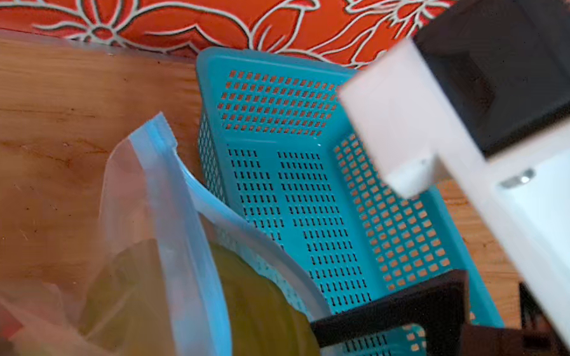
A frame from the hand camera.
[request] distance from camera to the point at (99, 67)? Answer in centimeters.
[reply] 48.8
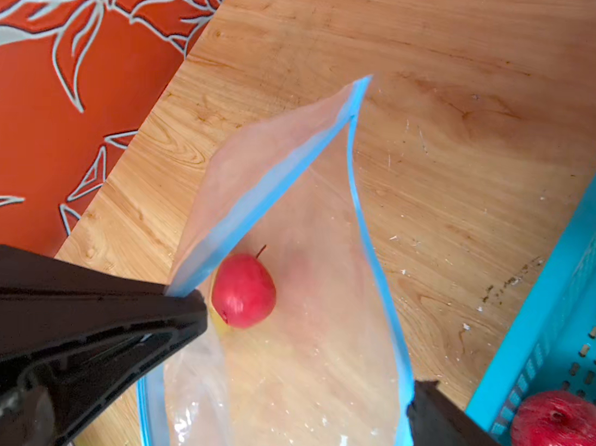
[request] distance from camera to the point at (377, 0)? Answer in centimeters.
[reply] 49.1
